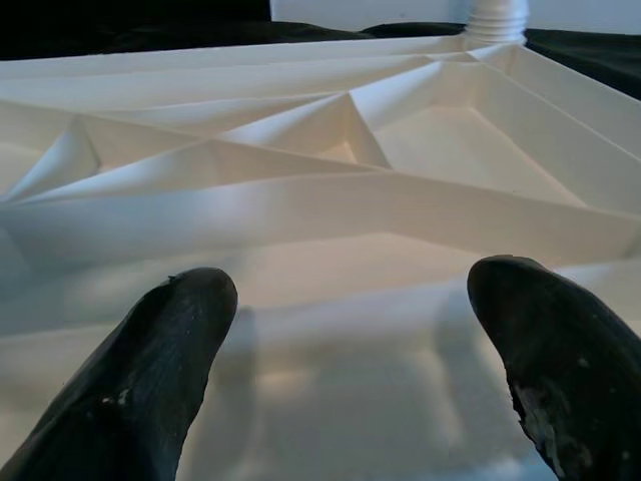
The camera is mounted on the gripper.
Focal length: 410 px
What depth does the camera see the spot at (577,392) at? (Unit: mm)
I'd estimate 65 millimetres.
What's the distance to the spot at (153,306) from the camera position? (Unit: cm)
Estimated at 7.4 centimetres.
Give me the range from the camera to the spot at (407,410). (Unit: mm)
121 millimetres.
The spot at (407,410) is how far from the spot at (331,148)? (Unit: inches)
Around 5.9 inches, point to point.
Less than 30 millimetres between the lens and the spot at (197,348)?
No
